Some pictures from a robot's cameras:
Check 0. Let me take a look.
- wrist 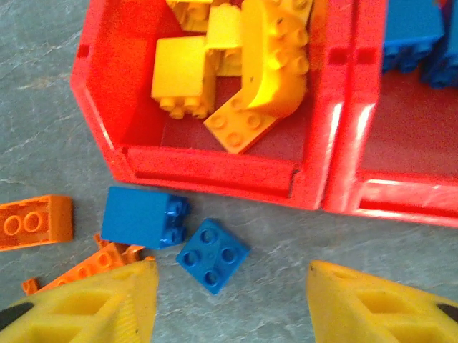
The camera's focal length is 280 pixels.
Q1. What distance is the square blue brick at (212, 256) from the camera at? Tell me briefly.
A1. 160 mm or so.

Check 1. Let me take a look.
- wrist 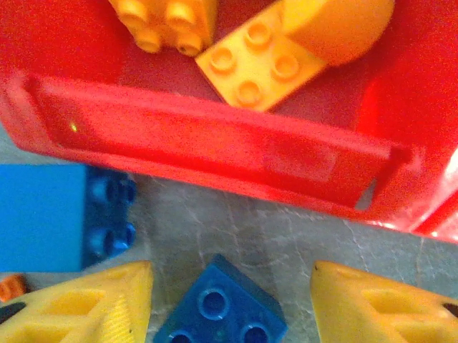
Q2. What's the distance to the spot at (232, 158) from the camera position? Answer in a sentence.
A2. I'd say 74 mm.

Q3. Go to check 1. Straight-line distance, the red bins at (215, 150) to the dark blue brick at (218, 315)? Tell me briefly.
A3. Best guess: 50 mm.

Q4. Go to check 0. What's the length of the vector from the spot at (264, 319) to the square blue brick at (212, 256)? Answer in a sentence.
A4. The distance is about 51 mm.

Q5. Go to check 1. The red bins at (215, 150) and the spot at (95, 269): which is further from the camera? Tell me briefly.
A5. the spot at (95, 269)

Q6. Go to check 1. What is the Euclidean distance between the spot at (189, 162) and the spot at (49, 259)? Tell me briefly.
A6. Best guess: 50 mm.

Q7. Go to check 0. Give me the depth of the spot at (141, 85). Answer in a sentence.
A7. The depth is 164 mm.

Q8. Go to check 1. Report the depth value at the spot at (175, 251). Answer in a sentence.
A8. The depth is 110 mm.

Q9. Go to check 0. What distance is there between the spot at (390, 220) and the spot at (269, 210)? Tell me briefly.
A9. Around 71 mm.

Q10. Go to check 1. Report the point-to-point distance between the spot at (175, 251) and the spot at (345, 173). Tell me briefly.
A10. Straight line: 72 mm.

